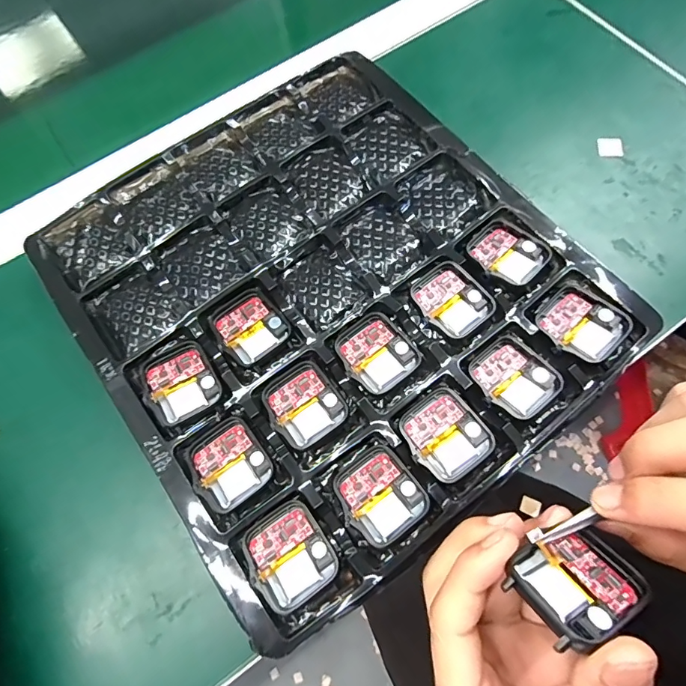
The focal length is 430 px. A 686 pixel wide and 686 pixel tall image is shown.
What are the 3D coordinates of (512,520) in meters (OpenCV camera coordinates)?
(0.070, 0.073, 0.179)

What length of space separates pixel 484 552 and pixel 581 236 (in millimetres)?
229

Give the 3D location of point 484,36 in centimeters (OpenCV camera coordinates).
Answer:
(11.7, -25.3, 35.7)

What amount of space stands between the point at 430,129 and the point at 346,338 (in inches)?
6.11

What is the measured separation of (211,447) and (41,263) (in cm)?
16.0

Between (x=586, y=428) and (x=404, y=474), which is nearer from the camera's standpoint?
(x=404, y=474)

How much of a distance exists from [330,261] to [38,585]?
0.237 metres

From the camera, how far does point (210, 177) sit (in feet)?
0.948

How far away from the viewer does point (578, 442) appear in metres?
0.933

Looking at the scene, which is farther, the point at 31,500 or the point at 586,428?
the point at 586,428

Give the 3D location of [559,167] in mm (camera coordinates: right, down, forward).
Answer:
(157, -127, 312)

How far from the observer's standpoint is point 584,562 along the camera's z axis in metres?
0.165

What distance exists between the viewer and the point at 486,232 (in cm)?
26.7

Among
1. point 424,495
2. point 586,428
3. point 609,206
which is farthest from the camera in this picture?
point 586,428

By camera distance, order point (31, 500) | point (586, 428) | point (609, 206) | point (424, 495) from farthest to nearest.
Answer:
1. point (586, 428)
2. point (609, 206)
3. point (31, 500)
4. point (424, 495)

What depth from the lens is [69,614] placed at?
0.732 feet

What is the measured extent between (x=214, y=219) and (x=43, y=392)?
0.151 m

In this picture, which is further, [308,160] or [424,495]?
[308,160]

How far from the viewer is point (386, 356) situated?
243 mm

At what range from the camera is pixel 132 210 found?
0.942 feet

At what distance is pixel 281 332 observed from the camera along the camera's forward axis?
0.814 feet

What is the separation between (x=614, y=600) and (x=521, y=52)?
38.3 cm

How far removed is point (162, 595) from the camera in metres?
0.229
